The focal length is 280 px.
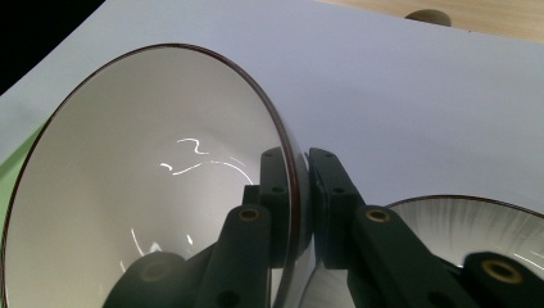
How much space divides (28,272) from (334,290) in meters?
0.164

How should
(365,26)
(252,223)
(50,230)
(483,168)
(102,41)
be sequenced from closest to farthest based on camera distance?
(252,223) < (50,230) < (483,168) < (365,26) < (102,41)

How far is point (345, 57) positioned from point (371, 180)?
13.7cm

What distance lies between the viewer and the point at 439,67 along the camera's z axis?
0.820ft

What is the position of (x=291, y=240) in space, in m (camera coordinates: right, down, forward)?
(0.005, 0.023, 0.073)

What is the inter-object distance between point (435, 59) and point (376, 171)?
0.408 ft

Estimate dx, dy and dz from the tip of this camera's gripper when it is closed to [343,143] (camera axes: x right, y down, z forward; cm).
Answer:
(5.4, -1.6, 13.1)

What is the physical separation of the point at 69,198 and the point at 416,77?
278mm

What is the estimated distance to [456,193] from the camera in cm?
20.0

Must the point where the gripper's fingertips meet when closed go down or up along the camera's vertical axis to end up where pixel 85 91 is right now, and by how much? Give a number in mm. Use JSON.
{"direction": "up", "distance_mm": 37}

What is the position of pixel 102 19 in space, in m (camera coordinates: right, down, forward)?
(-0.295, -0.233, 0.482)

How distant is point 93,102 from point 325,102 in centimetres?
19.4

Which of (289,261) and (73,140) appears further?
(73,140)

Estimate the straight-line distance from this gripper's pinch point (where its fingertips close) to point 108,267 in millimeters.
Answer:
111

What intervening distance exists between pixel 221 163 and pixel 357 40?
0.759 feet

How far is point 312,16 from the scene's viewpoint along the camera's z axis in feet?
1.079

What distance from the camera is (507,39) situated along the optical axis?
0.243m

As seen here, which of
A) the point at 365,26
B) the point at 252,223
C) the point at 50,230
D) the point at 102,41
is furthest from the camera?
the point at 102,41

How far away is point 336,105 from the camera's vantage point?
26.3 centimetres

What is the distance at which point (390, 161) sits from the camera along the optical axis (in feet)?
0.737

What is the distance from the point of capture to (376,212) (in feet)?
0.228

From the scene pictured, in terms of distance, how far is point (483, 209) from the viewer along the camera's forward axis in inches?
6.47

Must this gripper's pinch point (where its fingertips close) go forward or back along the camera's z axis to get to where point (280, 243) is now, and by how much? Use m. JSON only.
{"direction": "back", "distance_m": 0.039}

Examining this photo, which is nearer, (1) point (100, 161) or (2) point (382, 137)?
(1) point (100, 161)

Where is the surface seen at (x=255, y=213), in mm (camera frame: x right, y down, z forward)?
(-4, 14, 67)

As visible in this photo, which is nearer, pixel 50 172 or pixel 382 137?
pixel 50 172

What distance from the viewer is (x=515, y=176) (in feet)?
0.636
